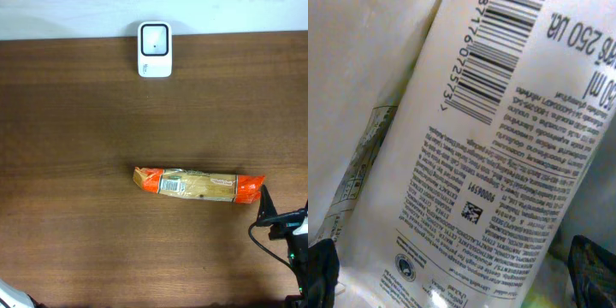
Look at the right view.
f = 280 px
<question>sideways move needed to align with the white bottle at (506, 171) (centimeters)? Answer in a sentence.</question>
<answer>The lateral offset of the white bottle at (506, 171) from the gripper fingertips is 1.4 cm to the right.</answer>
